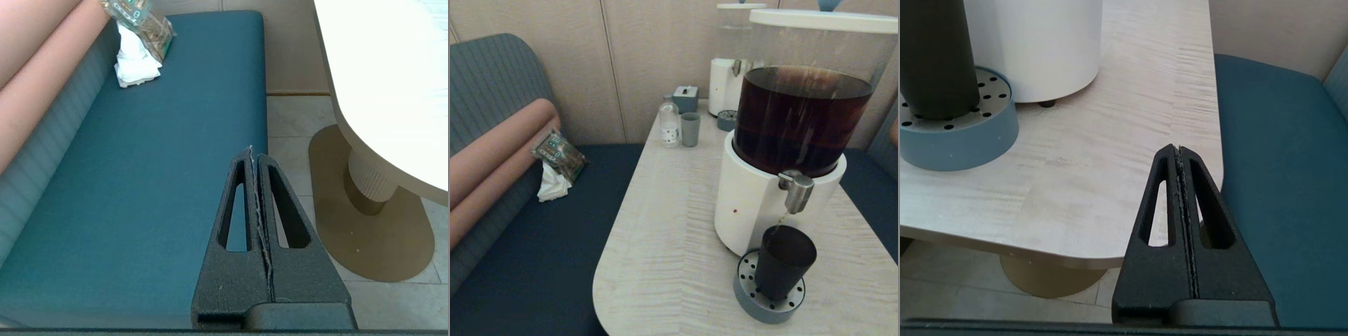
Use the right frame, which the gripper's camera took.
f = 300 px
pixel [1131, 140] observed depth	37.5cm
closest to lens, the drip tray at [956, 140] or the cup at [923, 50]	The cup
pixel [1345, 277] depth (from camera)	60.1cm
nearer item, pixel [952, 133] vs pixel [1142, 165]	Pixel [952, 133]
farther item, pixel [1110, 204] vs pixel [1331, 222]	Pixel [1331, 222]
